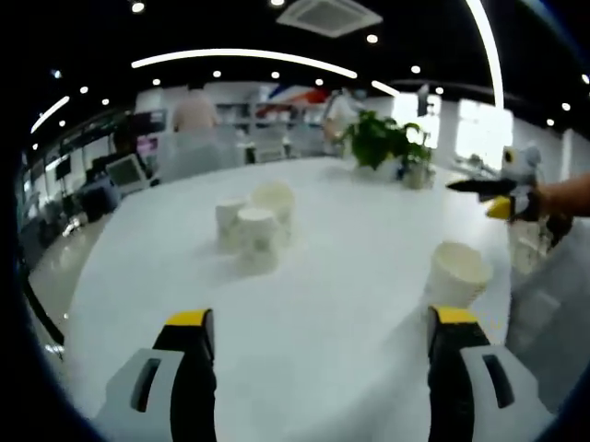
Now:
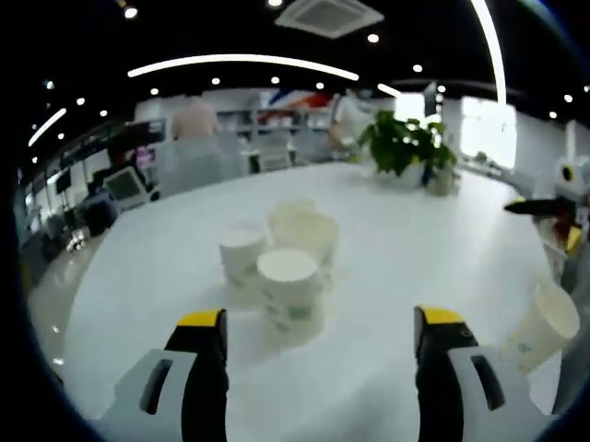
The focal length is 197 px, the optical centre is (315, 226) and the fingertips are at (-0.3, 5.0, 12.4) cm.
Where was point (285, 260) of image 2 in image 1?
[256, 213]
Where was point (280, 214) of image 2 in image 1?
[260, 191]
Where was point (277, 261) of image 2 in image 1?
[252, 213]
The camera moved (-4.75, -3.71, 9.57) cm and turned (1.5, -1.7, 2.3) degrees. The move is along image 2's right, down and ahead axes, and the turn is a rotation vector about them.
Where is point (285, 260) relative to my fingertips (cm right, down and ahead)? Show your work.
Match in image 1: (256, 213)
Lens distortion: small
With the camera's turn undone = (256, 213) rotated by (-1.5, 1.7, -2.3) degrees = (262, 220)
Parallax in y = 220 − 260 = -40 px
Pixels from centre = 220 − 226 = -6 px
Depth = (focal length × move down − pixels from centre × move ahead) / parallax = (197 × (-3.71) − (-6) × 9.57) / (-40) = (-730.87 − (-57.42)) / (-40) = -673.45 / (-40) = 16.8 cm
Right of the camera = (x − centre x) × depth / focal length = (285 − 315) × 16.8 / 197 = -2.6 cm
Down from the camera = (y − centre y) × depth / focal length = (260 − 226) × 16.8 / 197 = 2.9 cm
From the fingertips = (right, down, depth) − fingertips = (-2.6, 2.9, 16.8) − (-0.3, 5.0, 12.4) = (-2.3, -2.1, 4.4) cm
Between the fingers? no
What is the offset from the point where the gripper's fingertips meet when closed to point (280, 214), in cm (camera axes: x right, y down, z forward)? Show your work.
Match in image 1: (260, 191)
Lens distortion: too large to triangulate
Depth ≈ 27.8 cm
Right of the camera = (x − centre x) × depth / focal length = (280 − 315) × 27.8 / 197 = -4.9 cm
Down from the camera = (y − centre y) × depth / focal length = (214 − 226) × 27.8 / 197 = -1.7 cm
From the fingertips = (right, down, depth) − fingertips = (-4.9, -1.7, 27.8) − (-0.3, 5.0, 12.4) = (-4.6, -6.7, 15.4) cm
Between the fingers? no
